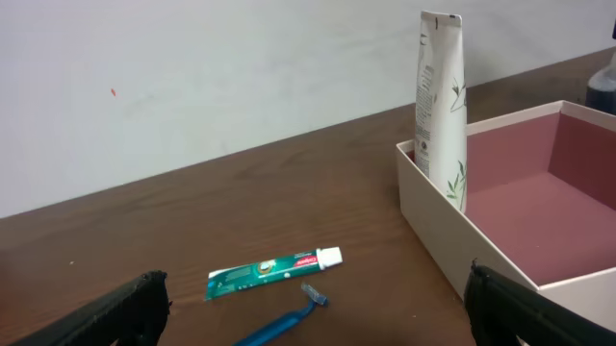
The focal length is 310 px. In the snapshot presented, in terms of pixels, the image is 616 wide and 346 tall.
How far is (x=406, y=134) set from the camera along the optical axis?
53.6 cm

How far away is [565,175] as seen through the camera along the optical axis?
1.135 feet

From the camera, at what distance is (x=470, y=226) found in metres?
0.21

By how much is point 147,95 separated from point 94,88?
0.08m

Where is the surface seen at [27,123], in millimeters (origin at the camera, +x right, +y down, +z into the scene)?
(-470, -83, 513)

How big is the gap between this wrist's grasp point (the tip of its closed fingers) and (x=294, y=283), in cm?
23.2

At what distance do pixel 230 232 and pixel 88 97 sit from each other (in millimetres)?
351

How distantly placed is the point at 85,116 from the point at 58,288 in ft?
0.95

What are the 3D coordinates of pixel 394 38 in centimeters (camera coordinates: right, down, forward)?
(15.4, -24.8, 57.3)

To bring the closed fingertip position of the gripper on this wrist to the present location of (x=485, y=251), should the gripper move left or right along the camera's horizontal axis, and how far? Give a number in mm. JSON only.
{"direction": "right", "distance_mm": 112}

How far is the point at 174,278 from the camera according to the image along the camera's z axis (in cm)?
35.5

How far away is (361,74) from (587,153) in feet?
1.23

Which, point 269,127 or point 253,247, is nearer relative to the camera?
point 253,247

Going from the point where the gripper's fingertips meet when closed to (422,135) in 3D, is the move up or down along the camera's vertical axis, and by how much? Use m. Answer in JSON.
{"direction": "up", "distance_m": 0.067}

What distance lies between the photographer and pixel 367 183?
43.7cm

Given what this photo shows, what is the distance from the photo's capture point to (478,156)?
343mm

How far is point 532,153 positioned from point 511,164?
0.086 feet

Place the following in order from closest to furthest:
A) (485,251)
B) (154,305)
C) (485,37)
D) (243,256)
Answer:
(154,305)
(485,251)
(243,256)
(485,37)

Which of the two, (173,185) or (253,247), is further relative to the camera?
(173,185)

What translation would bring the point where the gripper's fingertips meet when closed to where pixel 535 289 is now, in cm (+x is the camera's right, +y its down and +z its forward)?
(11.8, 2.7, 6.6)

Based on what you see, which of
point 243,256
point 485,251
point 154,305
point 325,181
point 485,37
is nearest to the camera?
point 154,305

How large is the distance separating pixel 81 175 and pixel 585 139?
750 mm

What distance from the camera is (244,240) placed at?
385mm

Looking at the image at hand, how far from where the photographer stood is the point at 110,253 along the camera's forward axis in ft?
1.37

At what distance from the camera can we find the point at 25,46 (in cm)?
46.5

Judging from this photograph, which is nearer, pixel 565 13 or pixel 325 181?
pixel 325 181

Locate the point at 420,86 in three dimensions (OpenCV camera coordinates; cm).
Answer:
(9.4, -7.5, 26.8)
